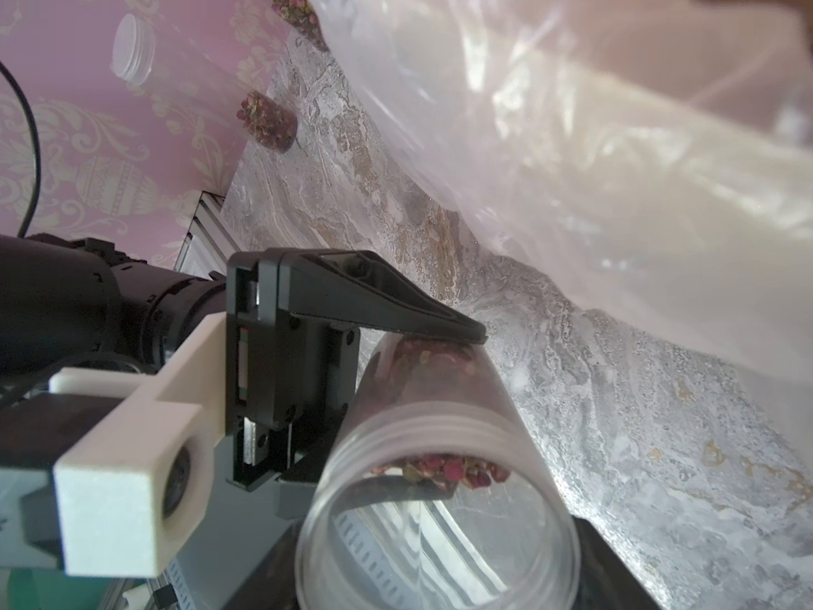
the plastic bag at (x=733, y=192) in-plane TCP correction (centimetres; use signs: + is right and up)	[3.4, 8.2]
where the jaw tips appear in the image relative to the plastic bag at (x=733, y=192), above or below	below
